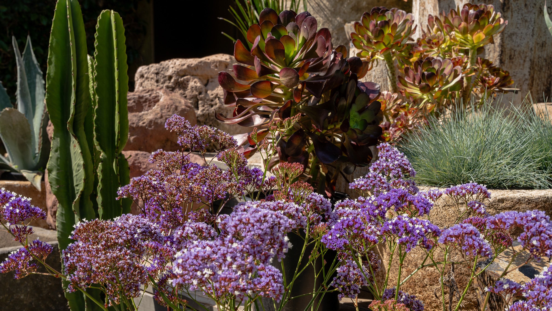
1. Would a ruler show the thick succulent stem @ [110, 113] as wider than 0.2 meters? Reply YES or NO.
NO
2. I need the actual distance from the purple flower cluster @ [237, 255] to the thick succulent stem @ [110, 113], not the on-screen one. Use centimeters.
The thick succulent stem @ [110, 113] lies at a distance from the purple flower cluster @ [237, 255] of about 102.6 centimeters.
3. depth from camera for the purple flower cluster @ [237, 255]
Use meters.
The purple flower cluster @ [237, 255] is at a depth of 0.952 meters.
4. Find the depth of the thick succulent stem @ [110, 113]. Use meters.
The distance between the lens and the thick succulent stem @ [110, 113] is 1.804 meters.
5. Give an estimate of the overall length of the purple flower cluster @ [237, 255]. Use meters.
In real life, the purple flower cluster @ [237, 255] is about 0.232 meters long.
